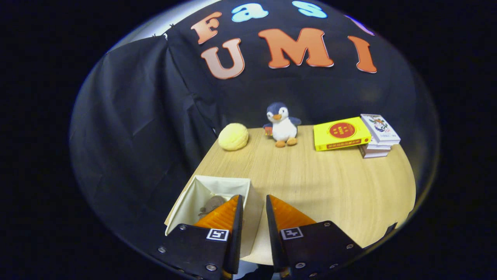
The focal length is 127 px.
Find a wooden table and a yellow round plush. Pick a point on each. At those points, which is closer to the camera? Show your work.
Wooden table: at (329, 187), depth ~ 37.0 cm
Yellow round plush: at (233, 137), depth ~ 64.0 cm
Depths: 37.0 < 64.0
Closer to the camera: wooden table
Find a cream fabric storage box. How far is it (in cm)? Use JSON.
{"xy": [189, 199], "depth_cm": 32.1}
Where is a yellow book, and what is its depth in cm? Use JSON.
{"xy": [341, 134], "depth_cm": 47.3}
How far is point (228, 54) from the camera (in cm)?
60.0
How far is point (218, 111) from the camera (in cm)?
104.8
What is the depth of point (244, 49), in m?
0.55
